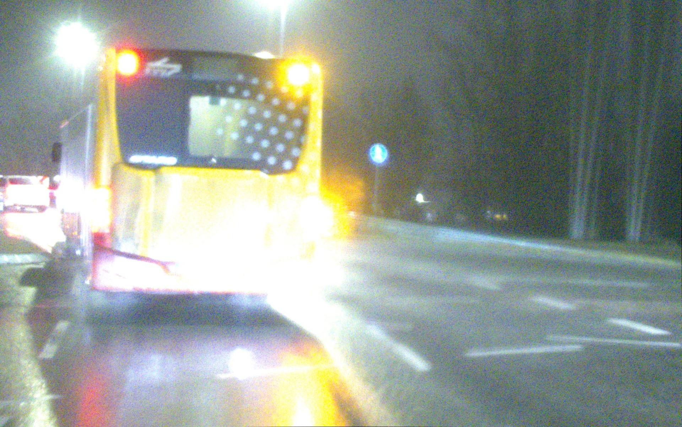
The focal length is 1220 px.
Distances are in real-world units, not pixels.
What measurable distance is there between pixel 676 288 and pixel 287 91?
11.6m

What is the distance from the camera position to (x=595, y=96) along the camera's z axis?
42.4 meters

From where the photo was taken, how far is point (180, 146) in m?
12.9

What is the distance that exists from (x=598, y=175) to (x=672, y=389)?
108 ft

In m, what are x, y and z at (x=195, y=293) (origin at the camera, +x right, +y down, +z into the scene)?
(-1.52, 0.89, 12.93)

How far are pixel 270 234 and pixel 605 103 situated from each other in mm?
31224

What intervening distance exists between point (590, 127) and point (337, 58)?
30627 millimetres

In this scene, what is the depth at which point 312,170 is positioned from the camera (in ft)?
43.0

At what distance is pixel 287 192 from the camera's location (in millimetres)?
13080

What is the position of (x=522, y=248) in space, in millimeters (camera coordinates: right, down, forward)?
(4473, 940, 29622)

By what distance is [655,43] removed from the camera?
41.5m

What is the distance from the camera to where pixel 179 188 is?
12852 millimetres

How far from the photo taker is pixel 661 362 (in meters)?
11.9

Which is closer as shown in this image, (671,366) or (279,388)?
(671,366)

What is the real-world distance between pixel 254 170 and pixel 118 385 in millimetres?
2652

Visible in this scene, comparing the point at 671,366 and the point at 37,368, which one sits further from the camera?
the point at 671,366

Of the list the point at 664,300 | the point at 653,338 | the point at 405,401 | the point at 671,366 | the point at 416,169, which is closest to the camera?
the point at 405,401

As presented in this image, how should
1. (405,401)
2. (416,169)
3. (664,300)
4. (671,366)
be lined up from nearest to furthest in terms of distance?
(405,401), (671,366), (664,300), (416,169)

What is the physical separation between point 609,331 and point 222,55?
5.54 metres

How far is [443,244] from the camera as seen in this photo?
99.1 feet

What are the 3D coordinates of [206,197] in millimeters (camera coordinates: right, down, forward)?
(-1407, -124, 12906)

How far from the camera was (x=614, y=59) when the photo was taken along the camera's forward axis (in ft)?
139

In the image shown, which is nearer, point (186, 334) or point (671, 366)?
point (671, 366)
